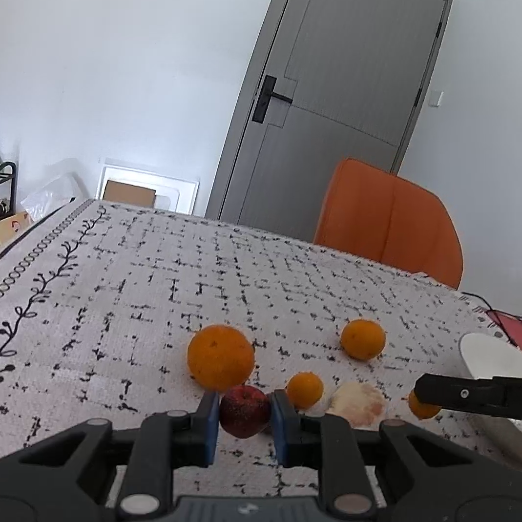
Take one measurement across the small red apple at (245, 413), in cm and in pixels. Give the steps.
Real size ≈ 2.0 cm
Edges: (245, 386), (245, 438)
Apparent size = 438 - 386 = 52 px
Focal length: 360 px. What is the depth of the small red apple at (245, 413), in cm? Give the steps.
Depth = focal length · real size / apparent size = 360 · 2.0 / 52 = 13.8 cm
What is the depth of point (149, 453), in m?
0.077
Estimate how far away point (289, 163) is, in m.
1.616
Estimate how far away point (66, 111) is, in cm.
134.3
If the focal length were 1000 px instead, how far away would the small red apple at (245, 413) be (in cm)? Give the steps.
Depth = focal length · real size / apparent size = 1000 · 2.0 / 52 = 38.5 cm
